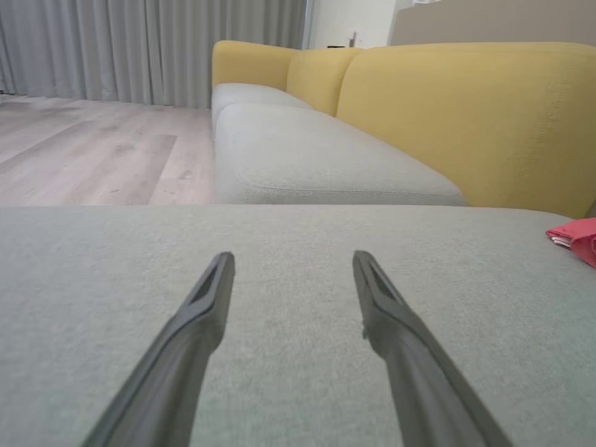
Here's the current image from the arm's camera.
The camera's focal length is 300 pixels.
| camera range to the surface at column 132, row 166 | 150.6 centimeters. |
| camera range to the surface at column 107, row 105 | 289.1 centimeters. |
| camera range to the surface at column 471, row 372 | 18.8 centimeters. |
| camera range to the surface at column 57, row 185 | 120.3 centimeters. |
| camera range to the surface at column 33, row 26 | 267.4 centimeters. |
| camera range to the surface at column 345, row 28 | 224.7 centimeters. |
